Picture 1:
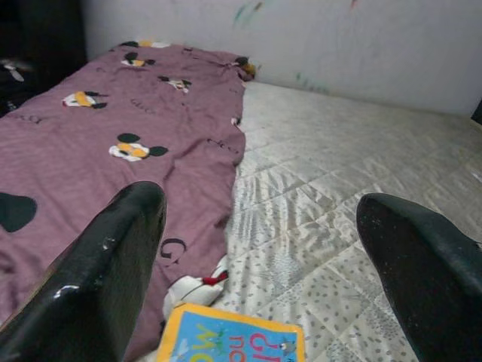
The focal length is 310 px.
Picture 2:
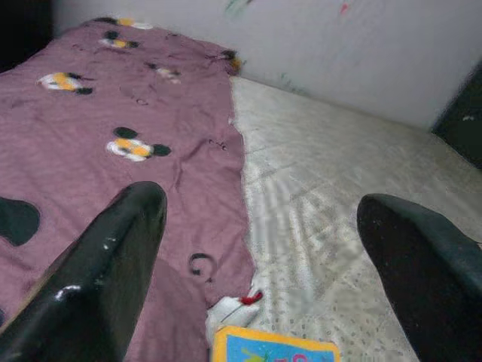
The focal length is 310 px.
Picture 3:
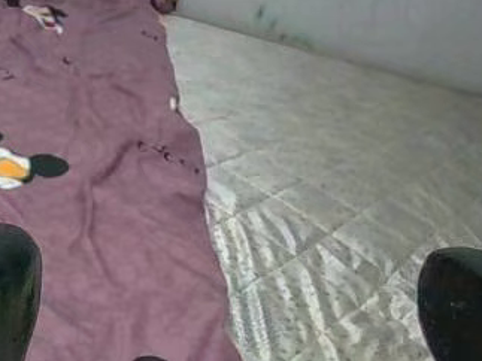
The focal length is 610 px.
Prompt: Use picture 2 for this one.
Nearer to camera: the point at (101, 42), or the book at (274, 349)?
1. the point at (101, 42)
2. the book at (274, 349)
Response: 2

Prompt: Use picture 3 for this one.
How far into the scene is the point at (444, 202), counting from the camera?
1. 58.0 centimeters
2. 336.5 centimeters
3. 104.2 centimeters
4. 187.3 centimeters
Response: 3

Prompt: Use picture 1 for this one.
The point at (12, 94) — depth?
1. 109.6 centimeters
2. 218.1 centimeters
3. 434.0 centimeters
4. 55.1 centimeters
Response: 1

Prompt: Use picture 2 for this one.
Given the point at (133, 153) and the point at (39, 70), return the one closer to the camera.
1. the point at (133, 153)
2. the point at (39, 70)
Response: 1

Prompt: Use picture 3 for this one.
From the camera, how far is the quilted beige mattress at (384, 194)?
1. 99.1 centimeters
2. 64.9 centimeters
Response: 1

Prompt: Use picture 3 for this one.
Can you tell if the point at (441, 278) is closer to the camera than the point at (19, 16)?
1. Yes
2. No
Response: 1

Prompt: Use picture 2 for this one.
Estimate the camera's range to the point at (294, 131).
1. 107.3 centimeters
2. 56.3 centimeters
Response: 1

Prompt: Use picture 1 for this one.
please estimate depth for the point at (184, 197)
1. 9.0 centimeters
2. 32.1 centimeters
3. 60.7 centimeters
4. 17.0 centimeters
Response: 3

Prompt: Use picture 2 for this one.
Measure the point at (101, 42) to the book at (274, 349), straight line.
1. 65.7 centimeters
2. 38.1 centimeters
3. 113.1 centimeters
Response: 3

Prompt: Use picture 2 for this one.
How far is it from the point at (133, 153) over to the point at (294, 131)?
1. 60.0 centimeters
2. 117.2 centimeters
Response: 1

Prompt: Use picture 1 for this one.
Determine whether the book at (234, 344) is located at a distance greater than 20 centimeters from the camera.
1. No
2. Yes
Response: 2

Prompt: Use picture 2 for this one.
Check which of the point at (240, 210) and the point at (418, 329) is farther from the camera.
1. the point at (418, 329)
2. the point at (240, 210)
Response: 2

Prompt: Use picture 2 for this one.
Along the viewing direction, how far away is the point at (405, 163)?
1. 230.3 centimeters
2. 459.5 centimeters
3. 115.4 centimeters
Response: 3

